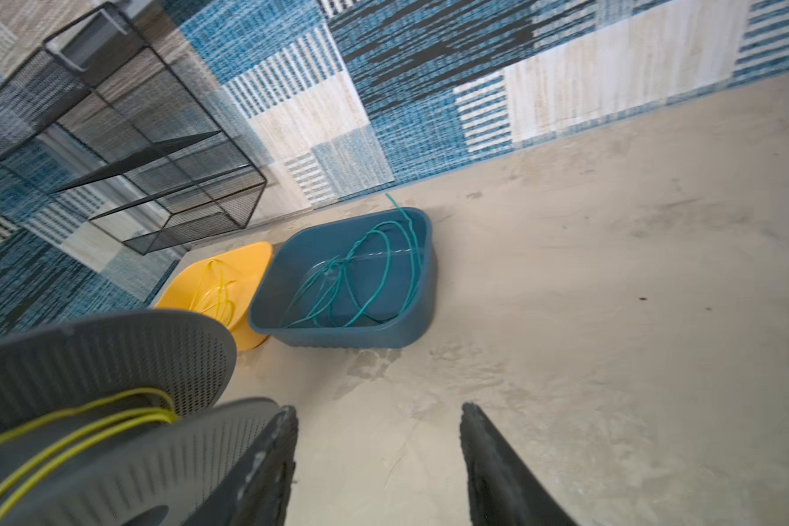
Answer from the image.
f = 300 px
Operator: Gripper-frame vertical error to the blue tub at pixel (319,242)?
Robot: Move the gripper 105 mm down.
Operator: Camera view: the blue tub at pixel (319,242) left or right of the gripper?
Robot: I'd say left.
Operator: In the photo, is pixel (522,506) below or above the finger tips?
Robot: In the photo, pixel (522,506) is below the finger tips.
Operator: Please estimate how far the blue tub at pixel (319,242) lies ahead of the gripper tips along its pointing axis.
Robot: 361 mm ahead.
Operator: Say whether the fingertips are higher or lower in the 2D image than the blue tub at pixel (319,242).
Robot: The fingertips are lower in the 2D image.
